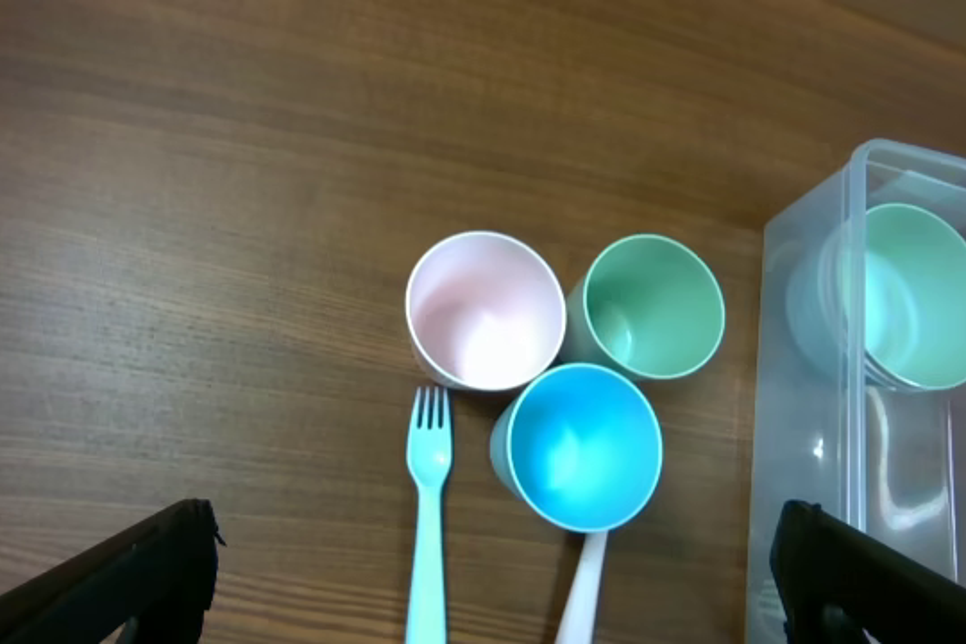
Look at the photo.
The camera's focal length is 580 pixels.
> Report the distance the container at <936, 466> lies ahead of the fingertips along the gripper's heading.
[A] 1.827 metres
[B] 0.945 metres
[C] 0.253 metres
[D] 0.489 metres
[C] 0.253 metres
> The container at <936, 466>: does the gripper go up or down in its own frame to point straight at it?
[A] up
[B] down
[B] down
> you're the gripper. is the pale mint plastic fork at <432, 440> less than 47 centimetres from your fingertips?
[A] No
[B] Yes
[B] Yes
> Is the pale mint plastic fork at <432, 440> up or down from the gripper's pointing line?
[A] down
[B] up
[A] down
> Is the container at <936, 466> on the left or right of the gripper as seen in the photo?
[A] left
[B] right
[B] right
